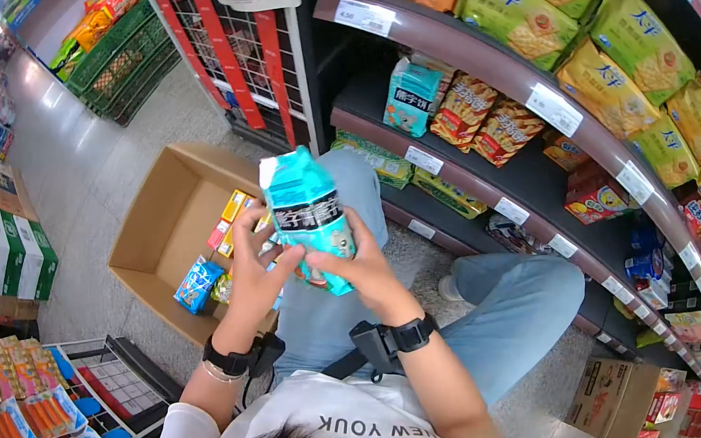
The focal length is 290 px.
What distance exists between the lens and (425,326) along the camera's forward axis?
312 mm

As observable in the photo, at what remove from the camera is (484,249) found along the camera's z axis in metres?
0.790

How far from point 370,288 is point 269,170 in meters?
0.178

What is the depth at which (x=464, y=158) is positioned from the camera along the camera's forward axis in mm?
574

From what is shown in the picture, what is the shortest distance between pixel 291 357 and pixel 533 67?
0.564 meters

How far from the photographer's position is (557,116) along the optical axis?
0.914 ft

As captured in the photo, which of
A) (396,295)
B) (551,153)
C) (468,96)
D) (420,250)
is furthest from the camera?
(420,250)

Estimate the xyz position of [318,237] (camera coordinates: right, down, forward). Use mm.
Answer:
(-33, 19, 297)

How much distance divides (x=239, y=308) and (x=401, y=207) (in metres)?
0.643

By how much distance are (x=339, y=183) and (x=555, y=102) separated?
0.331 m

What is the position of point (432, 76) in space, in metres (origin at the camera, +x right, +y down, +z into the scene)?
(0.139, -0.244, 0.437)

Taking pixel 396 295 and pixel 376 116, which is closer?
pixel 396 295

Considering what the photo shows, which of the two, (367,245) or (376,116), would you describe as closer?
(367,245)

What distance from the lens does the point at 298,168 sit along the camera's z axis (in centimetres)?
27.6

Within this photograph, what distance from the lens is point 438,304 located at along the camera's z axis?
904 mm

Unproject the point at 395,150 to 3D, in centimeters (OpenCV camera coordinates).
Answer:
(9.5, -14.6, 59.4)

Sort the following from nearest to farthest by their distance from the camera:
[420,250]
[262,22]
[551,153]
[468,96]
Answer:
[262,22]
[468,96]
[551,153]
[420,250]

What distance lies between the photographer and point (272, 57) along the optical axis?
426 millimetres

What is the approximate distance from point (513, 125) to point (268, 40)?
452mm

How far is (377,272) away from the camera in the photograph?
31.9cm

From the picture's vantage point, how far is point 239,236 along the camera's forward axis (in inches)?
12.27

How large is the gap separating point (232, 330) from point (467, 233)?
70.7 cm
